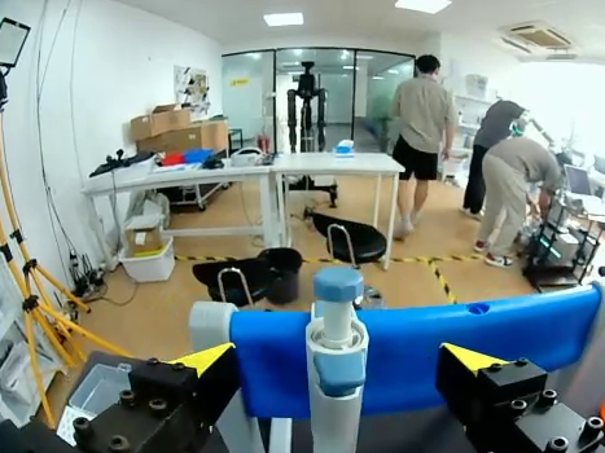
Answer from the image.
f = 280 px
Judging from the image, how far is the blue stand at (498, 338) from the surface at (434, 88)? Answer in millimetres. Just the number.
2171
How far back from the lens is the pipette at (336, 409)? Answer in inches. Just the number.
4
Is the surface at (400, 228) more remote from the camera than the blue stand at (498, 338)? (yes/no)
Yes
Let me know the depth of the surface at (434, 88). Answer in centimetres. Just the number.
175
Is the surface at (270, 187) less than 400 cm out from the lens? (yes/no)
Yes
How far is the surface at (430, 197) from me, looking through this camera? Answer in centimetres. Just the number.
324
